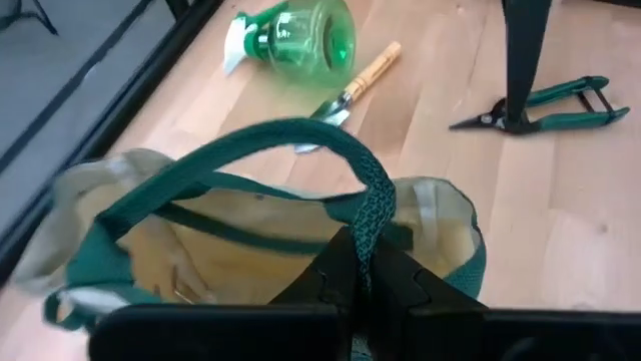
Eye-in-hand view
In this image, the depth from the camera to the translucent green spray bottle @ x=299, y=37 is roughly 0.308 m.
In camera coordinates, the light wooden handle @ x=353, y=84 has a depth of 0.352 m.
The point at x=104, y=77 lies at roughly 1.541 m from the camera.
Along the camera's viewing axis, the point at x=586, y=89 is 0.335 m out.
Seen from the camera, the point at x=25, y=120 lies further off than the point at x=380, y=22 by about 1.045 m.
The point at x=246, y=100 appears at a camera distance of 0.361 m.
